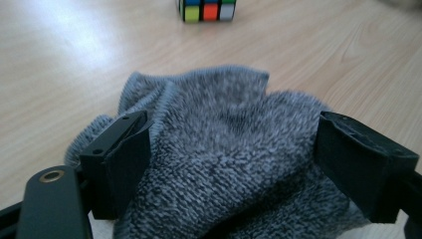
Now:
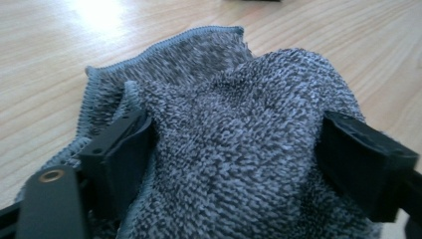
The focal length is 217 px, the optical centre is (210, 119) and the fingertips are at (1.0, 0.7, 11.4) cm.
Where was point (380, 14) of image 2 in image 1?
[313, 24]
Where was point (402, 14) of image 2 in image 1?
[331, 22]
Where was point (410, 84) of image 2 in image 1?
[335, 73]
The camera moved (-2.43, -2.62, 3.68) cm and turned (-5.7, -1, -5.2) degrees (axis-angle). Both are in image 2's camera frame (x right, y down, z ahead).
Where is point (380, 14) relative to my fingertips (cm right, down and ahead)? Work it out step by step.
In image 1: (313, 24)
Lens distortion: small
With the camera's turn undone = (313, 24) rotated by (5.7, 1, 5.2) degrees = (333, 7)
Shift in x = 333 - 380 = -47 px
Pixels from centre = 333 - 210 = 123 px
Depth = (focal length · move right - pixels from centre · move ahead) / shift = (217 · (-2.43) - 123 · 3.68) / (-47) = (-527.31 - 452.64) / (-47) = -979.95 / (-47) = 20.9 cm
Right of the camera ≈ 16.6 cm
Down from the camera ≈ -10.2 cm
Offset = (right, down, depth) - fingertips = (16.6, -10.2, 20.9) - (1.0, 0.7, 11.4) = (15.6, -10.9, 9.5) cm
Is that point where the fingertips would close? no
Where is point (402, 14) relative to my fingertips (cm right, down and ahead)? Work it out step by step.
In image 1: (331, 22)
Lens distortion: small
With the camera's turn undone = (331, 22) rotated by (5.7, 1, 5.2) degrees = (352, 6)
Shift in x = 352 - 402 = -50 px
Pixels from centre = 352 - 210 = 142 px
Depth = (focal length · move right - pixels from centre · move ahead) / shift = (217 · (-2.43) - 142 · 3.68) / (-50) = (-527.31 - 522.56) / (-50) = -1049.87 / (-50) = 21.0 cm
Right of the camera ≈ 18.7 cm
Down from the camera ≈ -10.3 cm
Offset = (right, down, depth) - fingertips = (18.7, -10.3, 21.0) - (1.0, 0.7, 11.4) = (17.7, -11.0, 9.6) cm
Is that point where the fingertips would close? no
